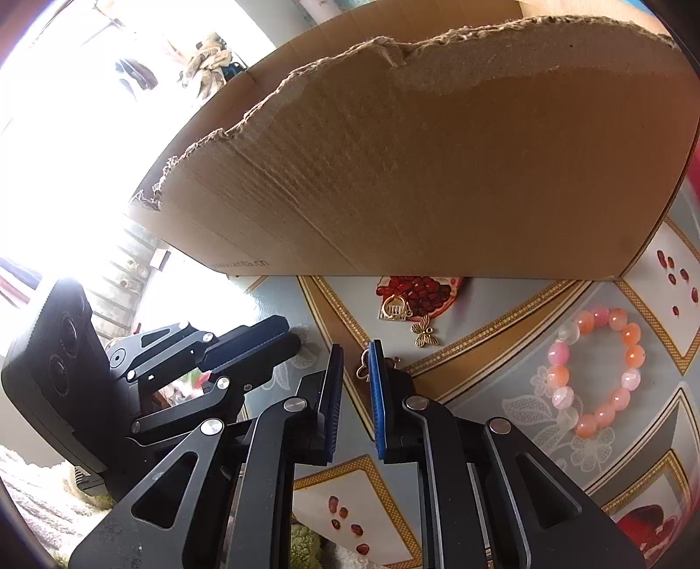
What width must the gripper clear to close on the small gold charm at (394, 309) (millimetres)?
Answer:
16 mm
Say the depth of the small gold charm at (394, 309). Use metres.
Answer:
0.138 m
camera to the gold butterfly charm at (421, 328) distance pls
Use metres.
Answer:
0.126 m
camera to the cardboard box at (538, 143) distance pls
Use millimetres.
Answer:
47 mm
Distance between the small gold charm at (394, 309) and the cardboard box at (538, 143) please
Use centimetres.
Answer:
10.4 cm
